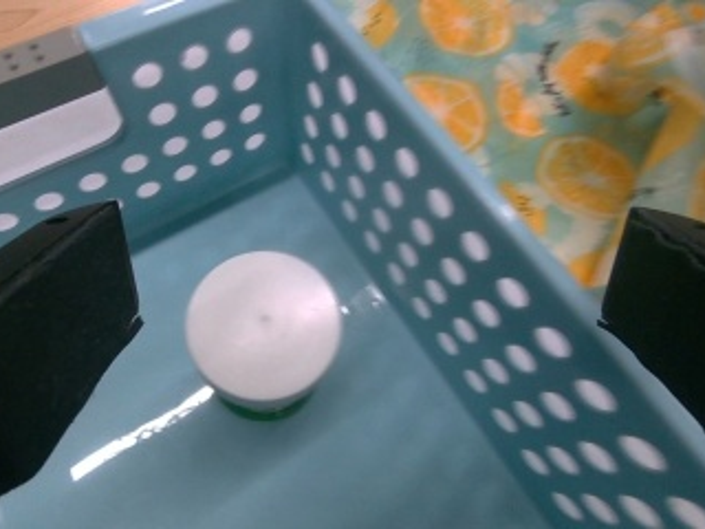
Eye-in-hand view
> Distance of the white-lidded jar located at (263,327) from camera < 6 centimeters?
no
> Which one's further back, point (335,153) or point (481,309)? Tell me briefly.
Checking point (335,153) against point (481,309), the farther from the camera turns out to be point (335,153).
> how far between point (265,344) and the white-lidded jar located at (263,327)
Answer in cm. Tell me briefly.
From point (265,344) to the white-lidded jar located at (263,327) it is 0.5 centimeters.
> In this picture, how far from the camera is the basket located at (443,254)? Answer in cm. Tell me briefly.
From the lens, the basket located at (443,254) is about 14.0 centimeters away.
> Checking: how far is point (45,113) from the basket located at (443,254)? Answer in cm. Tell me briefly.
The segment joining point (45,113) and the basket located at (443,254) has a length of 11.9 centimeters.
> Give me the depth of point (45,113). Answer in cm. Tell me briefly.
Seen from the camera, point (45,113) lies at a depth of 12.9 centimeters.
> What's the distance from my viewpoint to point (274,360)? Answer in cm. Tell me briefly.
Point (274,360) sits 12.1 centimeters from the camera.
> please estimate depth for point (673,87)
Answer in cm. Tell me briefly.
Point (673,87) is at a depth of 18.0 centimeters.
